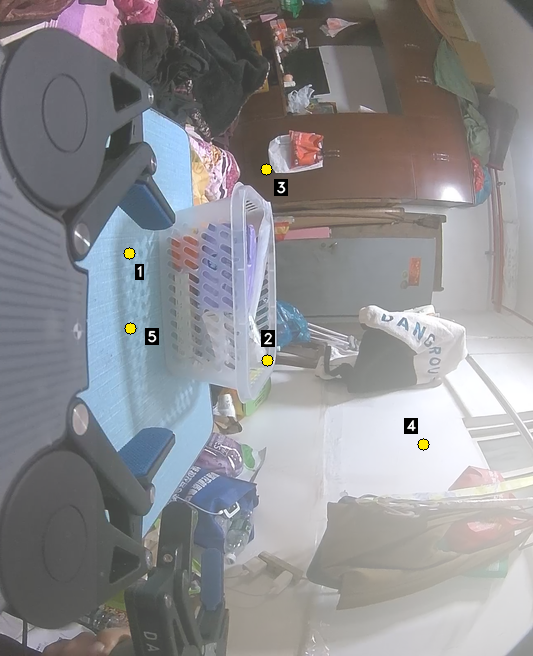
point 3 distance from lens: 2.336m
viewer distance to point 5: 0.357m
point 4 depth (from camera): 1.066m
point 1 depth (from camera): 0.350m
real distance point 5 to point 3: 2.413m
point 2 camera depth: 0.546m
